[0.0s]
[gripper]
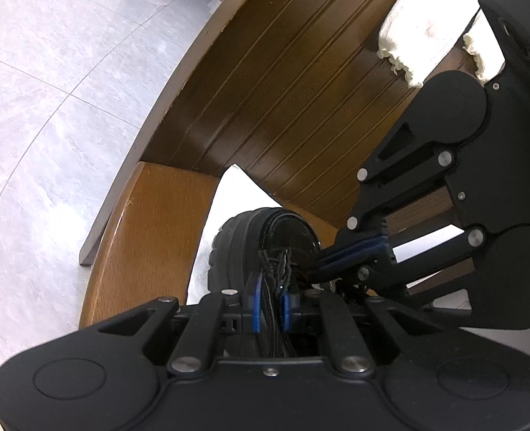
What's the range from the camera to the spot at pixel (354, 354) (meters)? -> About 0.062 metres from the camera.
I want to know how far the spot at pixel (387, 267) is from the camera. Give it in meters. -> It's roughly 0.119 metres from the lens.
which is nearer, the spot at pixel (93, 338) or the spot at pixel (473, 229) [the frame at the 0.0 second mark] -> The spot at pixel (93, 338) is in front.
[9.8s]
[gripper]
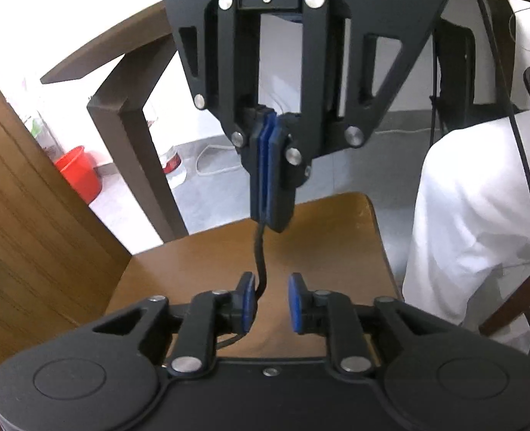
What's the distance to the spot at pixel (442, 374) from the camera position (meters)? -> The depth is 0.047 metres.
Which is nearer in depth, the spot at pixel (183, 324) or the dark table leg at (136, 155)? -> The spot at pixel (183, 324) is in front.
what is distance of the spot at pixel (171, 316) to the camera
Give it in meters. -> 0.092 metres.
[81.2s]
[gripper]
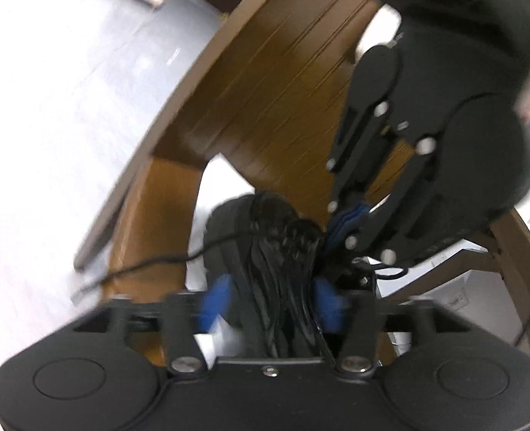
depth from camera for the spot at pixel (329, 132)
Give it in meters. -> About 0.378 metres.
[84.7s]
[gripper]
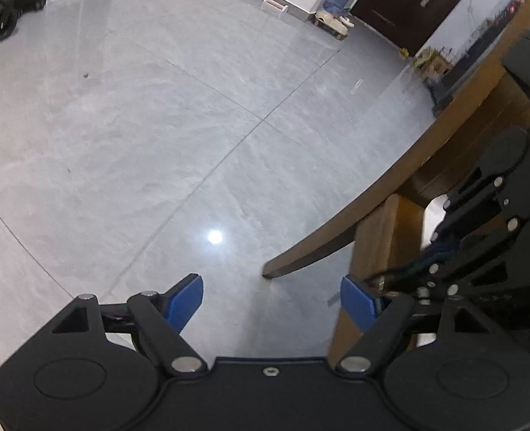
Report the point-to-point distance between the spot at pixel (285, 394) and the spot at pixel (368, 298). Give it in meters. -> Roughly 0.072 metres.
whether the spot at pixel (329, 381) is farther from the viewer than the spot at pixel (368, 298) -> no
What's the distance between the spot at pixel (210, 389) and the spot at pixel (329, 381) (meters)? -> About 0.026 metres, straight-line.
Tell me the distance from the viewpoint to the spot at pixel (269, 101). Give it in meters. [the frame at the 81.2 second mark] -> Maybe 0.330 metres.
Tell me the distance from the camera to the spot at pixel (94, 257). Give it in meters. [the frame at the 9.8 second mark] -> Roughly 0.348 metres.
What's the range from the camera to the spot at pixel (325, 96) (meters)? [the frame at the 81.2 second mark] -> Maybe 0.342 metres.
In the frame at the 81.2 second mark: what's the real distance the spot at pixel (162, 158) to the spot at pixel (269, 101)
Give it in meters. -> Roughly 0.149 metres in a straight line.
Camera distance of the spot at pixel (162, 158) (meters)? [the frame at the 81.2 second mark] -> About 0.341 metres.
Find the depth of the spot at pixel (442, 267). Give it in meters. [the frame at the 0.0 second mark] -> Estimated at 0.098 metres.
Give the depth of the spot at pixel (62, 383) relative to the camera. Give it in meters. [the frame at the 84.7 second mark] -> I'd say 0.044 metres.
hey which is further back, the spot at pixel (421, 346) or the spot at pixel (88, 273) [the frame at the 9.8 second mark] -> The spot at pixel (88, 273) is further away.
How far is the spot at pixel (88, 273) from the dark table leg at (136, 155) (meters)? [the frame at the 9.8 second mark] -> roughly 0.279 metres
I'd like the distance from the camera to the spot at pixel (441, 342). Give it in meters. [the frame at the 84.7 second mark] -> The camera is 0.061 metres from the spot at pixel (441, 342).
